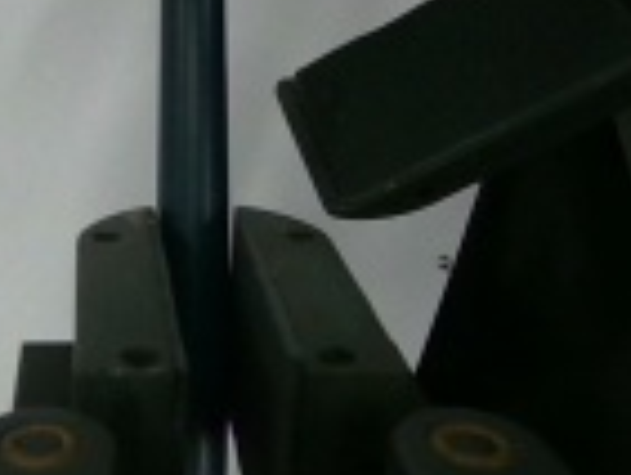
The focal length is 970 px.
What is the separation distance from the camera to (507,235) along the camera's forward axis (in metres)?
0.22

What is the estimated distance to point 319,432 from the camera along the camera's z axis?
7.4 cm

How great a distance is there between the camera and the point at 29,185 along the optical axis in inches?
6.92

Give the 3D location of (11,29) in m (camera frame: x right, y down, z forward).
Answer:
(-0.057, -0.039, 0.176)

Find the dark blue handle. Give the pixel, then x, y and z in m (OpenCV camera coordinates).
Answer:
[190, 114], at (-0.012, -0.012, 0.093)

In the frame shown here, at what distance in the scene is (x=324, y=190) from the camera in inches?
4.89

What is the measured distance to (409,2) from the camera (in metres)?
0.21

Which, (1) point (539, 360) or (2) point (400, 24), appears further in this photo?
(1) point (539, 360)

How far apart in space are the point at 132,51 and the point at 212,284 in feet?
0.34

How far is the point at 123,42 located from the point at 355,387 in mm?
127

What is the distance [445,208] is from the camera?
0.683 feet

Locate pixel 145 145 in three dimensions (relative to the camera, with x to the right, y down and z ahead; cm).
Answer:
(-3.3, -1.8, 18.5)

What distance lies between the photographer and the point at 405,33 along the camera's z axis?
0.13m

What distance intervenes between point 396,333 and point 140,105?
0.225 feet

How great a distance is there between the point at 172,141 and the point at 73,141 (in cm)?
9.2

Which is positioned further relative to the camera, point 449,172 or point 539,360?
point 539,360

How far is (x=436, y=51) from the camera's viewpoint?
0.13 m
